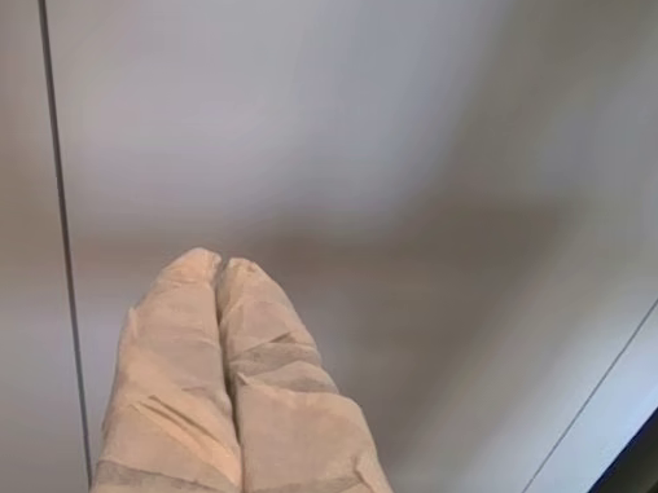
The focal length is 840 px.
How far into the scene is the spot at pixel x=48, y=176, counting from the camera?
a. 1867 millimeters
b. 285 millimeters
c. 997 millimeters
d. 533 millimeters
d
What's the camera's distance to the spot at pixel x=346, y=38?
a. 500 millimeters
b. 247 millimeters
a
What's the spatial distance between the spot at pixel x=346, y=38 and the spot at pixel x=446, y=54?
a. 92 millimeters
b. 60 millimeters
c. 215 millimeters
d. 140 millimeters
b
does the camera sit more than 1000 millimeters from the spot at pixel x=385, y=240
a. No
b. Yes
a
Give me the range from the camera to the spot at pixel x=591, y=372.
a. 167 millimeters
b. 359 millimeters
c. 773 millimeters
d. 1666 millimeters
c
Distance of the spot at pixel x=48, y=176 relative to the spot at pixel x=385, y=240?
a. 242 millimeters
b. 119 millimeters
a
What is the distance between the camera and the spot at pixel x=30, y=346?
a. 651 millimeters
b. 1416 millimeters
a
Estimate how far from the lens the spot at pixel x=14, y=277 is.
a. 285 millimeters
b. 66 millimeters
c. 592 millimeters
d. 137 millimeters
c
